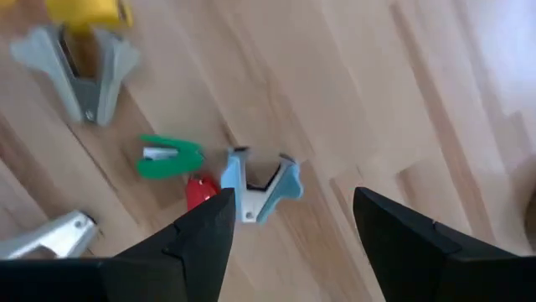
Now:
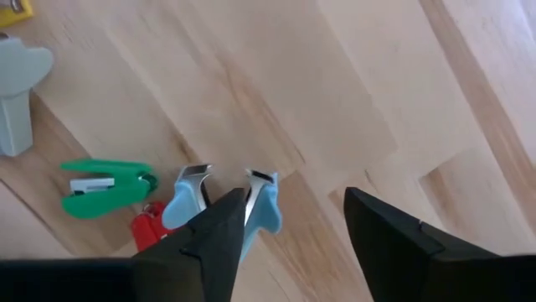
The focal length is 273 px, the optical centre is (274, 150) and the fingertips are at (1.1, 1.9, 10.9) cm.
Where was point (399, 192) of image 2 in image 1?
[380, 184]
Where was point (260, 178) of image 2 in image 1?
[287, 159]
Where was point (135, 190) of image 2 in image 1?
[192, 160]
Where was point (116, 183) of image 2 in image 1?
[179, 154]
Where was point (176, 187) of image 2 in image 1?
[229, 159]
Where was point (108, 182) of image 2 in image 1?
[173, 153]
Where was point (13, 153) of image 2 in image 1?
[104, 124]
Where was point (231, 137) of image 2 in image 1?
[264, 129]
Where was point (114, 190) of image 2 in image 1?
[176, 160]
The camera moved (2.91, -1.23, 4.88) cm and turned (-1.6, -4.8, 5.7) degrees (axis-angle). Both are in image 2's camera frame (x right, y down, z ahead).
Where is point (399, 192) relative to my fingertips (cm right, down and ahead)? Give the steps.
Match in image 1: (380, 184)
Lens distortion: small
With the camera's turn undone = (380, 184) rotated by (1.6, 4.8, -5.7) degrees = (410, 165)
Shift in y = 165 - 192 = -27 px
Pixels from centre = 165 - 150 = 15 px
Depth = (focal length * move down - pixels from centre * move ahead) / shift = (273 * (-1.23) - 15 * 4.88) / (-27) = (-335.79 - 73.2) / (-27) = -408.99 / (-27) = 15.1 cm
Right of the camera = (x - centre x) * depth / focal length = (399 - 274) * 15.1 / 273 = 6.9 cm
Down from the camera = (y - centre y) * depth / focal length = (192 - 150) * 15.1 / 273 = 2.3 cm
Offset = (right, down, depth) - fingertips = (6.9, 2.3, 15.1) - (1.1, 1.9, 10.9) = (5.8, 0.4, 4.2) cm
Between the fingers? no
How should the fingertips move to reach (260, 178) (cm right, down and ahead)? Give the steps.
Match in image 1: (287, 159)
Lens distortion: small
With the camera's turn undone = (287, 159) rotated by (1.6, 4.8, -5.7) degrees = (310, 149)
Shift in x = 310 - 260 = 50 px
Pixels from centre = 310 - 274 = 36 px
Depth = (focal length * move right - pixels from centre * move ahead) / shift = (273 * 2.91 - 36 * 4.88) / 50 = (794.43 - 175.68) / 50 = 618.75 / 50 = 12.4 cm
Right of the camera = (x - centre x) * depth / focal length = (260 - 274) * 12.4 / 273 = -0.6 cm
Down from the camera = (y - centre y) * depth / focal length = (178 - 150) * 12.4 / 273 = 1.3 cm
Offset = (right, down, depth) - fingertips = (-0.6, 1.3, 12.4) - (1.1, 1.9, 10.9) = (-1.7, -0.6, 1.5) cm
Between the fingers? no
